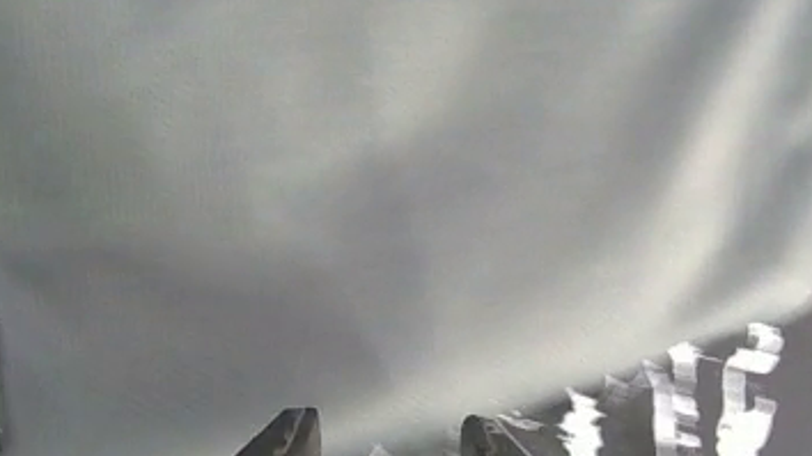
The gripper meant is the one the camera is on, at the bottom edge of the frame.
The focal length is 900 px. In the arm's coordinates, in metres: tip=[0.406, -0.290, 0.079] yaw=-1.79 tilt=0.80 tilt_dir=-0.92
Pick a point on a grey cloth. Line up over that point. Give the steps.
Grey cloth: pixel (400, 97)
Where the gripper would land: (266, 360)
Gap right in the picture ~ 0.027 m
Gap up in the picture ~ 0.053 m
Picture right, in the arm's axes = (cos(yaw), sin(yaw)) = (cos(-1.79), sin(-1.79)) = (-0.217, -0.976)
Picture up, in the arm's axes = (-sin(yaw), cos(yaw)) = (0.976, -0.217)
Move = gap right * picture right + gap up * picture up = 0.027 * (-0.217, -0.976) + 0.053 * (0.976, -0.217) = (0.046, -0.038) m
New position = tip + move = (0.406, -0.290) + (0.046, -0.038) = (0.452, -0.328) m
Length of the move = sqrt(0.046**2 + (-0.038)**2) = 0.060 m
Lined up before the move (within 0.02 m)? 0.060 >= 0.02, so no
